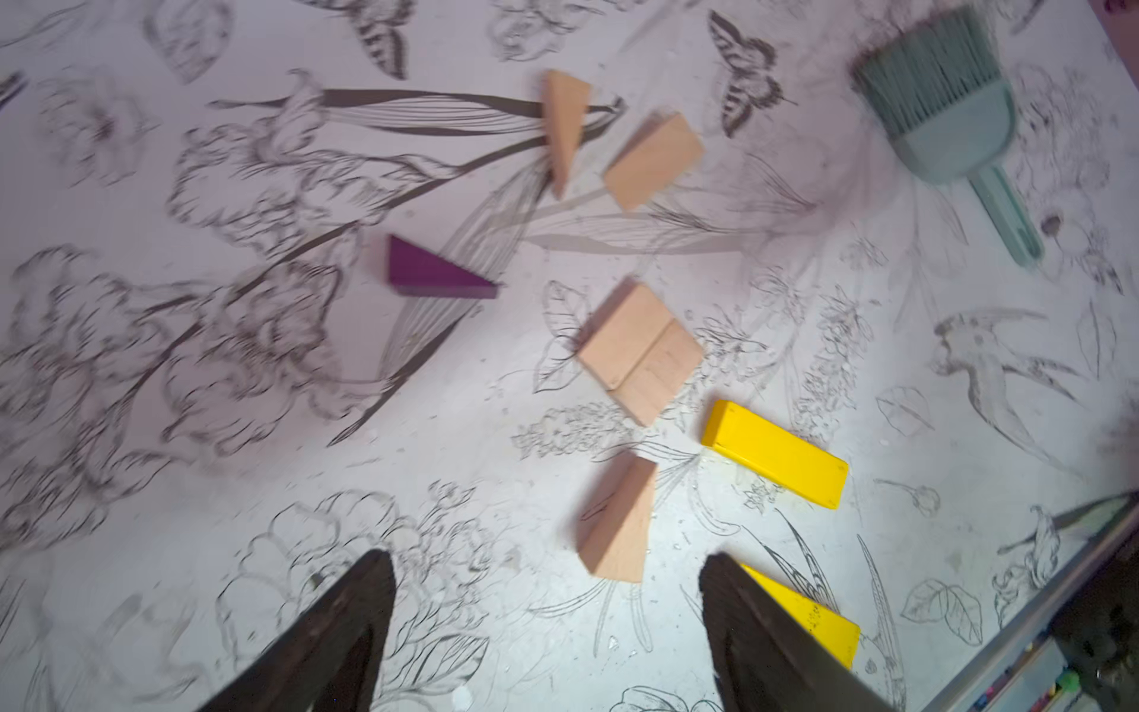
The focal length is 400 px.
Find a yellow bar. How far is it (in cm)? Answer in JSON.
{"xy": [741, 436], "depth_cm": 24.6}
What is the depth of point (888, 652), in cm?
26.3
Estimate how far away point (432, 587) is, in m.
0.222
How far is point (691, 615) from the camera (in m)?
0.244
